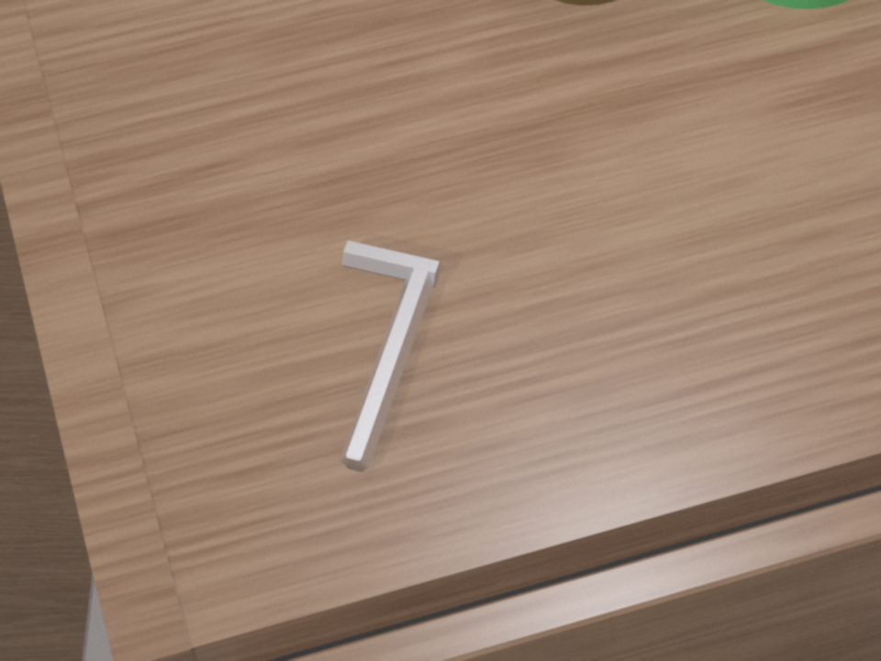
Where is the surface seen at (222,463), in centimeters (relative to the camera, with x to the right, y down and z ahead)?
(-5.0, 3.1, 46.1)

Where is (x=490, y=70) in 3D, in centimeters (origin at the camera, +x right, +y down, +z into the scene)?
(1.3, -6.9, 52.7)

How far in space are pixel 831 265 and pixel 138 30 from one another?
0.639ft

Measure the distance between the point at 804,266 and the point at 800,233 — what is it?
0.033 ft

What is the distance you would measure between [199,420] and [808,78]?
18.5 centimetres

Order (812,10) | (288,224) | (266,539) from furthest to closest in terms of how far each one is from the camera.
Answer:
1. (812,10)
2. (288,224)
3. (266,539)

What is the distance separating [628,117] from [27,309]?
1.41 metres

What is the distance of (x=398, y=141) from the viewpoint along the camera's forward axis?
0.51 m

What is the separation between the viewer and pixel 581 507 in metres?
0.45

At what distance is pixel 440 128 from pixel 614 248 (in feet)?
0.19

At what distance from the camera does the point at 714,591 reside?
465 mm

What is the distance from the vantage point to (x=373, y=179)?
1.662ft

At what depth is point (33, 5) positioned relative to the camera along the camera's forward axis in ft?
1.78

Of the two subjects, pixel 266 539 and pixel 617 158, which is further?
pixel 617 158

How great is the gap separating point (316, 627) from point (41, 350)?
0.10 m

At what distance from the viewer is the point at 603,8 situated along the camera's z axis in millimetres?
538

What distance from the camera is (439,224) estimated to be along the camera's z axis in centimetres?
49.8

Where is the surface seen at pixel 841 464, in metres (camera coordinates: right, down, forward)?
(0.092, 0.031, 0.459)

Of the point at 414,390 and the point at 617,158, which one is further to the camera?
the point at 617,158

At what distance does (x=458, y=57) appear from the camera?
20.84 inches

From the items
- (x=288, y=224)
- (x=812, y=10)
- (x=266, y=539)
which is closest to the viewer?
(x=266, y=539)

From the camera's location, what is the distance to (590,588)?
462 mm

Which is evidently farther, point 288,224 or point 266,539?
point 288,224
